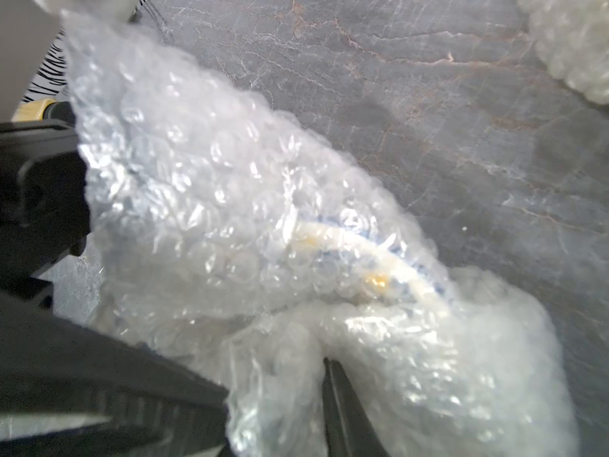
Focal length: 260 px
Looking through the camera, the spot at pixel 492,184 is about 0.13 m away.
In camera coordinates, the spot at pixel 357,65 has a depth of 0.19 m.
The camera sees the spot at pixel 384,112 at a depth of 0.17 m.
